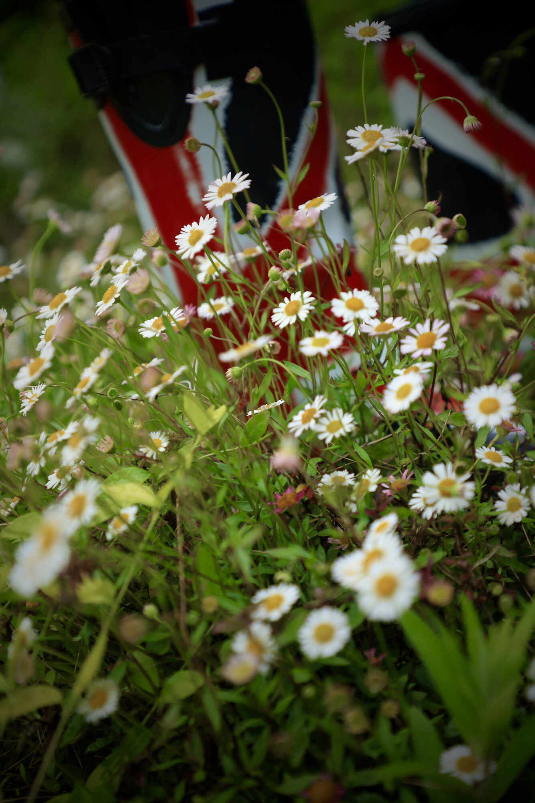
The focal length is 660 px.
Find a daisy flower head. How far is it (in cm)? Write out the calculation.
Pixel: (41, 555)
Edge pixels: (21, 595), (62, 511)
Span in the image = sqrt((62 - 21)^2 + (595 - 511)^2) = 93 px
Physical span: about 2.5 cm
Distance from the camera = focal length * physical span / span in the image = 660 * 2.5 / 93 = 17.7 cm
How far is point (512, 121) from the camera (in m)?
0.434
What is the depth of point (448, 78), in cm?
43.6
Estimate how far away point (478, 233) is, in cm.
45.1
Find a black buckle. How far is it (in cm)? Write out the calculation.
Pixel: (92, 69)
Edge pixels: (88, 42), (97, 96)
Span in the image = sqrt((97 - 88)^2 + (96 - 42)^2) = 55 px
Physical span: about 2.8 cm
Distance from the camera = focal length * physical span / span in the image = 660 * 2.8 / 55 = 33.6 cm
